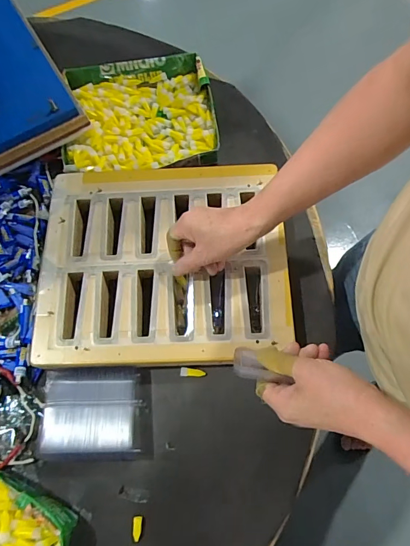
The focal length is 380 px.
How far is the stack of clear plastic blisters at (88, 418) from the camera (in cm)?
48.3
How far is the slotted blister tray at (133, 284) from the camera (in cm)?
54.0
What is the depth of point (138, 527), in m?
0.446
